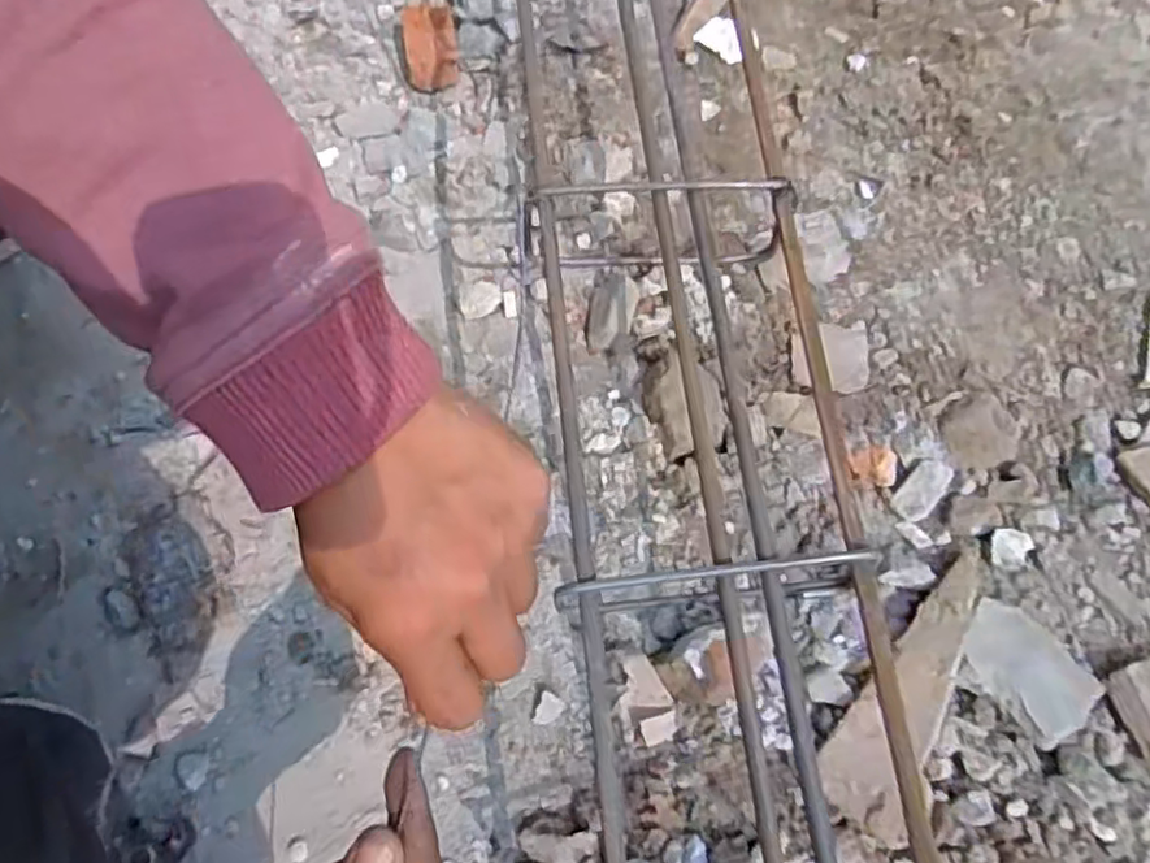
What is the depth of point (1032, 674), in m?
0.513
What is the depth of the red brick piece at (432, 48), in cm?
70.9
